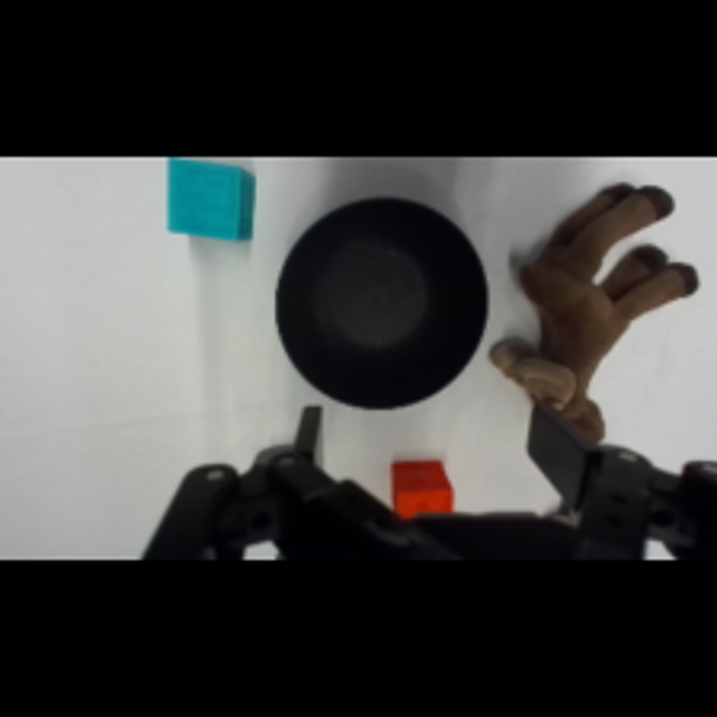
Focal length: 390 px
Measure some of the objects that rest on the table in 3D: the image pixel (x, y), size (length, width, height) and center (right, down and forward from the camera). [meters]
- brown plush toy: [584, 318]; [0.207, 0.141, 0.068]; [0.212, -0.048, 0.355] m
- black bowl: [382, 302]; [0.175, 0.173, 0.058]; [0.020, -0.049, 0.358] m

